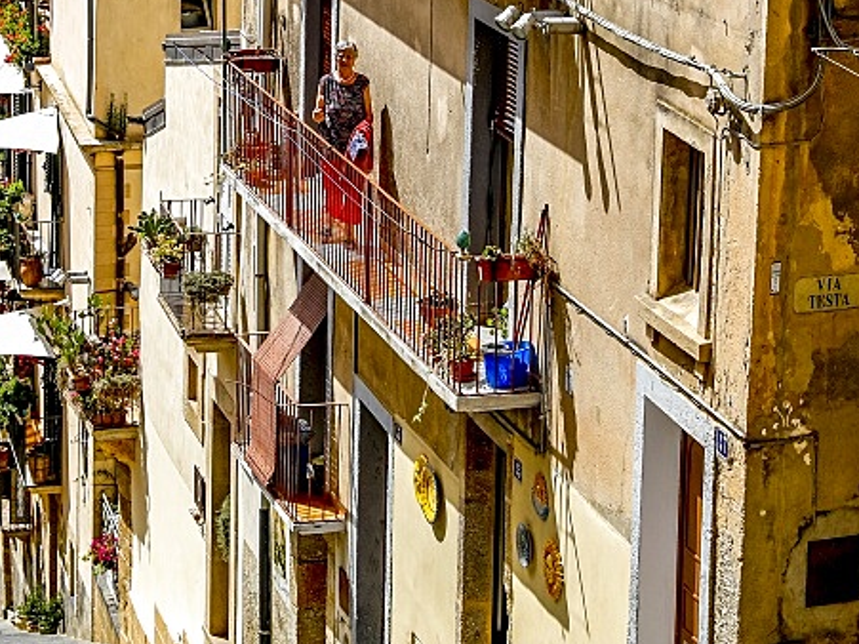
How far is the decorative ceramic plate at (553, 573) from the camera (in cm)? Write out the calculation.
Opposite edges: (548, 539), (557, 601)
Real span ≈ 37.6 cm
Span in pixels = √((557 - 548)² + (601 - 539)²) = 63 px
Focal length ≈ 2580 px
Depth = focal length · real span / span in pixels = 2580 · 37.6 / 63 = 1539.8 cm
